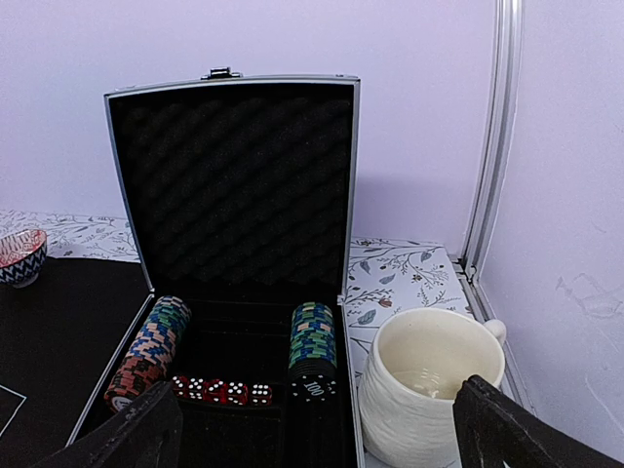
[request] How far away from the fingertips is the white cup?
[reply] Roughly 16.8 cm
